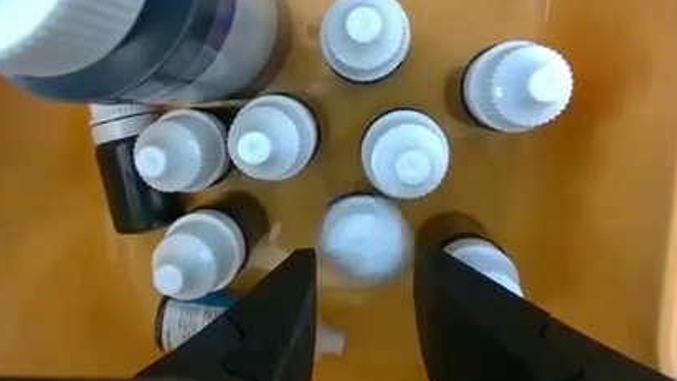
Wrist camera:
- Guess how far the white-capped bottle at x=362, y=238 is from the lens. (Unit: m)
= 0.114
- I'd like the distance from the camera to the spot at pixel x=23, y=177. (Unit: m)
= 0.124
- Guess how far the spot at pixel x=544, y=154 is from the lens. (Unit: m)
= 0.150
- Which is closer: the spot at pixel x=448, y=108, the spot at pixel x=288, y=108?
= spot at pixel x=288, y=108
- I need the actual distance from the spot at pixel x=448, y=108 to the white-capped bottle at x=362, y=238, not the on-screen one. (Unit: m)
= 0.055
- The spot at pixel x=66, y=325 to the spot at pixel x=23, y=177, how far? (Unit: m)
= 0.040
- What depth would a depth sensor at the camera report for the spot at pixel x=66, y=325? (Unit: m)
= 0.133
